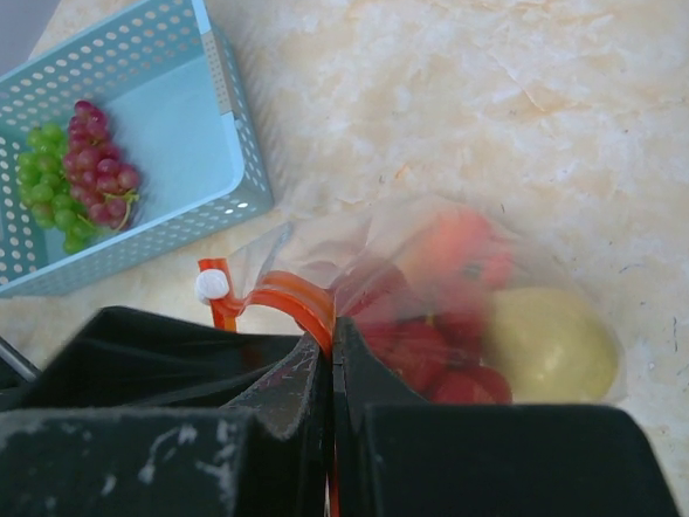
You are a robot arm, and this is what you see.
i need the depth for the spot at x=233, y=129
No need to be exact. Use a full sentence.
In this image, the depth of the spot at x=233, y=129 is roughly 0.35 m.
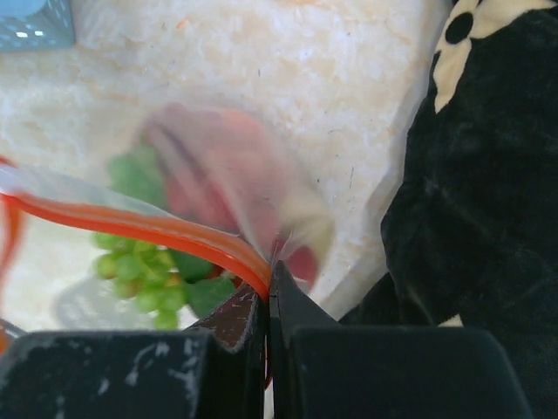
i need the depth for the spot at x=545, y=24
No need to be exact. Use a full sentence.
In this image, the depth of the spot at x=545, y=24 is roughly 0.26 m.
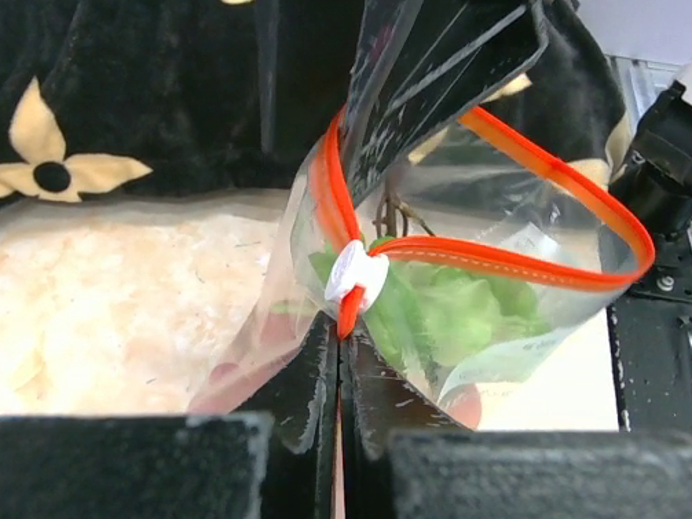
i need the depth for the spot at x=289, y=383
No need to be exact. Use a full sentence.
In this image, the depth of the spot at x=289, y=383 is roughly 0.09 m.
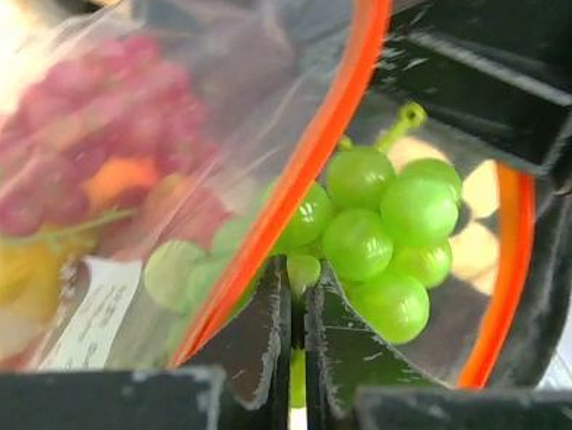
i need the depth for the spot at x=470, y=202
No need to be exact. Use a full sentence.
In this image, the depth of the spot at x=470, y=202 is roughly 0.42 m.
